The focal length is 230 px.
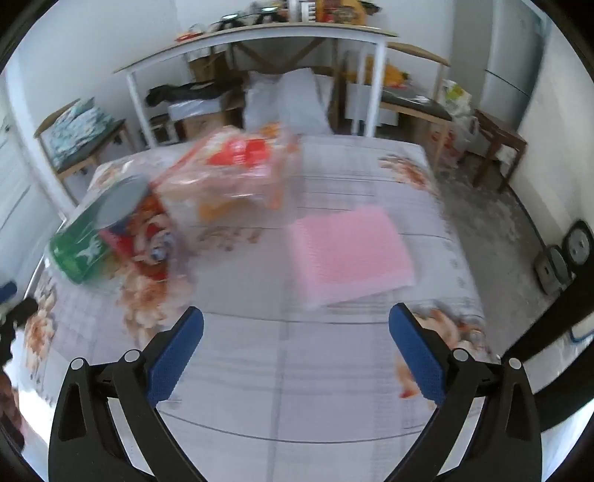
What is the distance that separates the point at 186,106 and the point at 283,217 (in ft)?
3.530

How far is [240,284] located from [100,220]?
0.140m

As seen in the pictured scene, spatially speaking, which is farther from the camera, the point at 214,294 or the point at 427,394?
the point at 214,294

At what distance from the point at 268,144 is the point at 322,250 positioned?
11.2 centimetres

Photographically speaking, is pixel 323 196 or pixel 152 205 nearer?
pixel 152 205

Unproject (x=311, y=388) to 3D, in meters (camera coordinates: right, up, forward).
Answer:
(0.012, -0.107, 0.147)

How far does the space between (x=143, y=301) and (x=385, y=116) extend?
1.728 m

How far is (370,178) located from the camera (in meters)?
0.302

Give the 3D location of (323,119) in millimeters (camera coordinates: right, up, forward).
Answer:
(180, 783, 1266)

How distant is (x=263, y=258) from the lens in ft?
0.726

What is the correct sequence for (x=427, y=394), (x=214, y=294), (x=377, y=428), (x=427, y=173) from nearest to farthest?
(x=427, y=394)
(x=377, y=428)
(x=214, y=294)
(x=427, y=173)

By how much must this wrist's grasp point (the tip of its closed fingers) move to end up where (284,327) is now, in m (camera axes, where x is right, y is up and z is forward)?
(-0.009, -0.030, 0.050)

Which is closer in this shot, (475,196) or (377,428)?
(377,428)

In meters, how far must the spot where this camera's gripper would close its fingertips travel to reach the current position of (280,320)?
0.061

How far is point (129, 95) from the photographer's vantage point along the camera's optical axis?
108.3 cm

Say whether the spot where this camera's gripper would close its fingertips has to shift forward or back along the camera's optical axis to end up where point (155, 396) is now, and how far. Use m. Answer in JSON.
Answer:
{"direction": "back", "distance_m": 0.075}

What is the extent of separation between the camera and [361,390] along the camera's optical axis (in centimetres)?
14.4

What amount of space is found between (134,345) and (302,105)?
141.6cm

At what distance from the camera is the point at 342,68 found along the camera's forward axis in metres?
1.469

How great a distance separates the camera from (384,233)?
202mm

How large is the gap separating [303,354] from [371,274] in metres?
0.084

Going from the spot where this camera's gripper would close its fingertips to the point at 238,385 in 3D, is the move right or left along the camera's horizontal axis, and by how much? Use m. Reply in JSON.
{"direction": "left", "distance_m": 0.044}

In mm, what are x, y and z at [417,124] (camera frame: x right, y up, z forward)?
(775, 765, 1149)

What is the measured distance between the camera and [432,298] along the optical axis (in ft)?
0.611

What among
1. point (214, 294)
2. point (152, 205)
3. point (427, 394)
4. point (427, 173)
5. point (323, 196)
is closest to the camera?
point (427, 394)

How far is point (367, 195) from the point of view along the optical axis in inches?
10.94

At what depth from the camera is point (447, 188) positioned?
106.7cm
